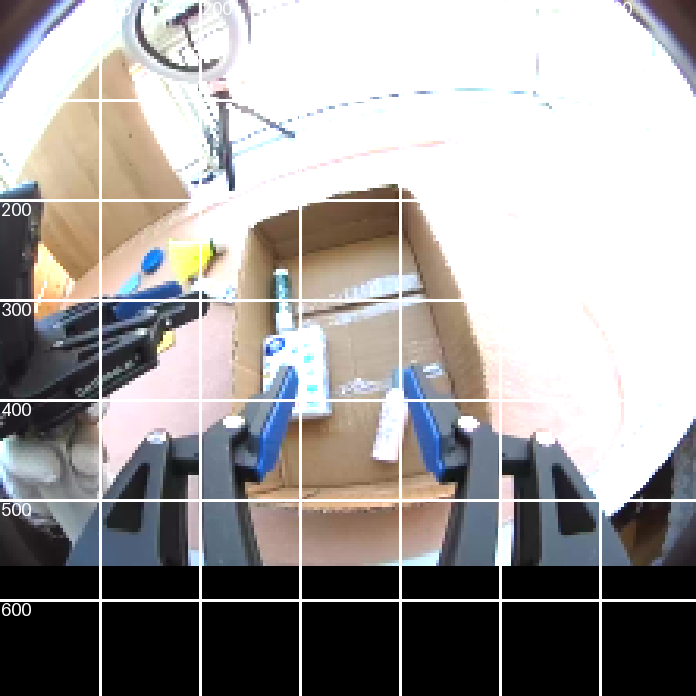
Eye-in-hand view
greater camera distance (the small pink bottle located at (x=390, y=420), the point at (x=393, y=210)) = The point at (x=393, y=210)
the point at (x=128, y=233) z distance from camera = 46 centimeters
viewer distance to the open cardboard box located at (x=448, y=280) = 18 centimeters
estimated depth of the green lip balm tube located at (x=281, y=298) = 25 centimeters
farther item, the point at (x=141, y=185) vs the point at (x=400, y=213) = The point at (x=141, y=185)
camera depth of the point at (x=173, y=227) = 42 centimeters
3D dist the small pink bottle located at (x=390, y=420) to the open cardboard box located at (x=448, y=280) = 11 centimeters
